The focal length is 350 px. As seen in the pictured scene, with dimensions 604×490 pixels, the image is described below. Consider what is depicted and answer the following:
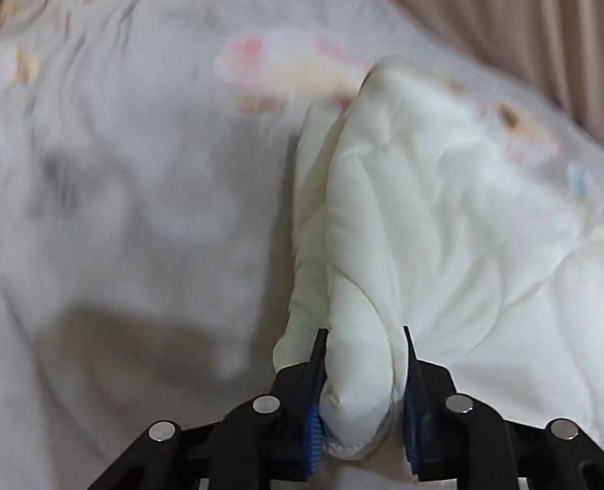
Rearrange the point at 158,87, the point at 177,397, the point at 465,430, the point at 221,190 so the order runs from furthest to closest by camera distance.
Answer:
1. the point at 158,87
2. the point at 221,190
3. the point at 177,397
4. the point at 465,430

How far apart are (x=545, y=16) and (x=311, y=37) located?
397 millimetres

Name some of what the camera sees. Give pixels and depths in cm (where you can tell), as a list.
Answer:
- cream quilted garment [476, 242]
- grey floral bedspread [107, 219]: 16.4 cm

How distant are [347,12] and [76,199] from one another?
1.372 ft

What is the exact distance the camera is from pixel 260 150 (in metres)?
0.238

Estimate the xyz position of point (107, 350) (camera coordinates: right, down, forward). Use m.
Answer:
(-0.084, 0.043, 0.127)

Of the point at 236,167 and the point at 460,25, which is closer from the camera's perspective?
the point at 236,167

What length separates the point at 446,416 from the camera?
66mm

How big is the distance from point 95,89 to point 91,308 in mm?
185

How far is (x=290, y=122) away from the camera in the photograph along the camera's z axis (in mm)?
271

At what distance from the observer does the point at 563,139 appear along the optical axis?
0.448m

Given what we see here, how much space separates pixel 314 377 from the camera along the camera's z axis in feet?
0.284

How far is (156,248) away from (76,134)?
0.110 metres

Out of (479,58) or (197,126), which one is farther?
(479,58)

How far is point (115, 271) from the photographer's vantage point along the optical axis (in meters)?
0.149

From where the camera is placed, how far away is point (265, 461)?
64 millimetres

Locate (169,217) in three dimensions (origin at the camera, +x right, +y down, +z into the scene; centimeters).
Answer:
(-7.3, -1.5, 18.1)

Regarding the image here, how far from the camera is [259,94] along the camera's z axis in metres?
0.283
